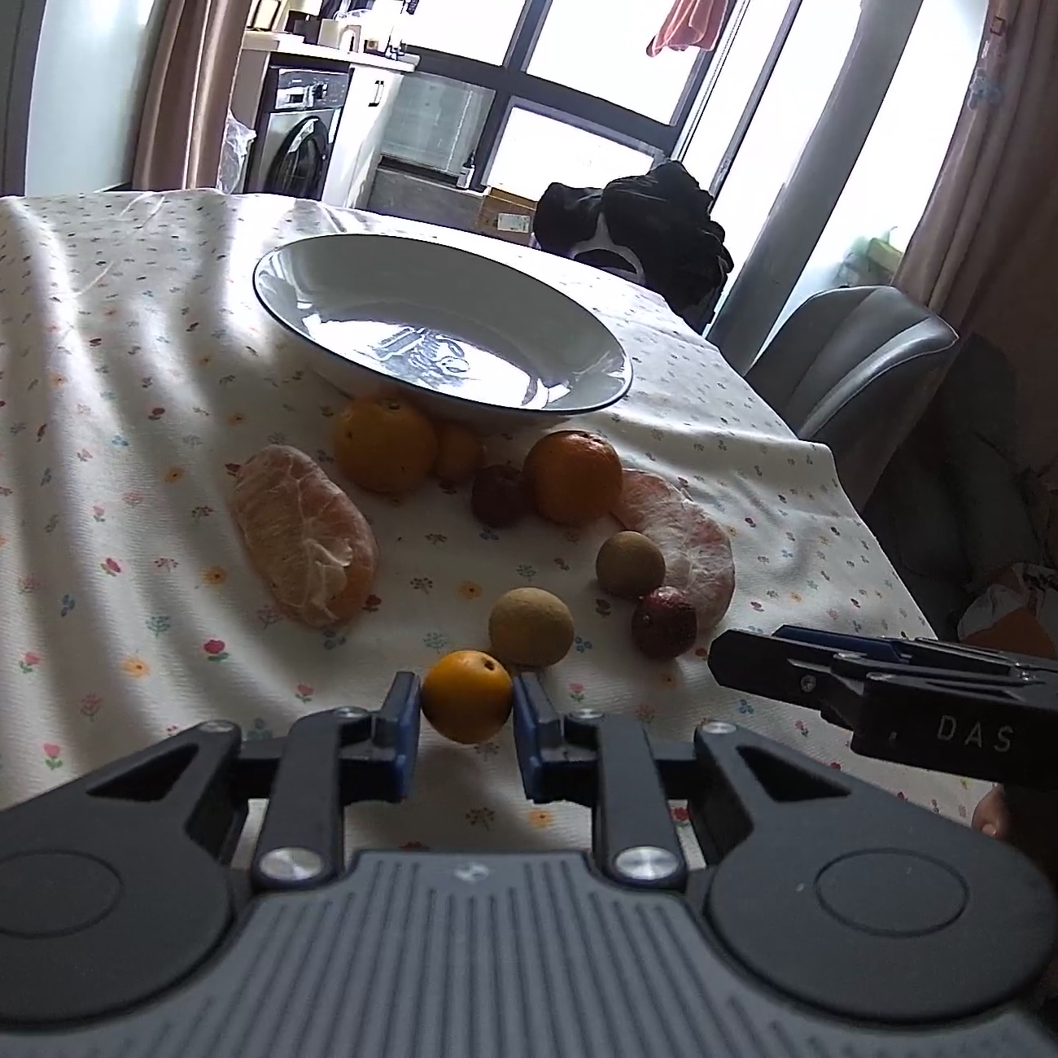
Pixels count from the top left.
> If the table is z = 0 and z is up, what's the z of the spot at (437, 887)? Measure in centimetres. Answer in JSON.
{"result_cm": 8.9}
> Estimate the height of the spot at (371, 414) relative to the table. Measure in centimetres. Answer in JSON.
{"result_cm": 2.8}
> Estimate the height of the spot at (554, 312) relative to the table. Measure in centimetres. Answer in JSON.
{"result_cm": 2.8}
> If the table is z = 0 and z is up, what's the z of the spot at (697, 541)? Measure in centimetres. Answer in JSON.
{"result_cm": 1.7}
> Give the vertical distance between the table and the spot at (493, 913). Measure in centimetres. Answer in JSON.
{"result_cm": 9.3}
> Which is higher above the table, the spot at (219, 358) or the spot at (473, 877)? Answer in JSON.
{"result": "spot at (473, 877)"}
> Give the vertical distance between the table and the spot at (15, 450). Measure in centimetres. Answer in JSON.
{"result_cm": 0.0}
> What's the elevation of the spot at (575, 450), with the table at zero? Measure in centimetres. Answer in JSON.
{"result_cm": 3.1}
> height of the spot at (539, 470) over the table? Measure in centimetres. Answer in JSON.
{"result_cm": 2.0}
